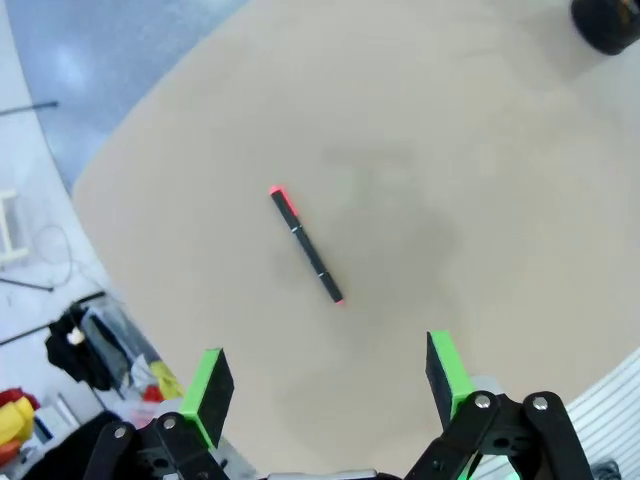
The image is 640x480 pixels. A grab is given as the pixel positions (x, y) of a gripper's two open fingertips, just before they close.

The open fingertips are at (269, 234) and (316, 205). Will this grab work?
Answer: Yes

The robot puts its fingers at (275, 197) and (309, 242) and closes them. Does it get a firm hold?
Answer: No

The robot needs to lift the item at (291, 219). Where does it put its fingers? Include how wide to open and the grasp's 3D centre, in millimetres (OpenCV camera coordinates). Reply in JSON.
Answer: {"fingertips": [[295, 257], [330, 244]], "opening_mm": 39, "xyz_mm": [-8, 4, 367]}

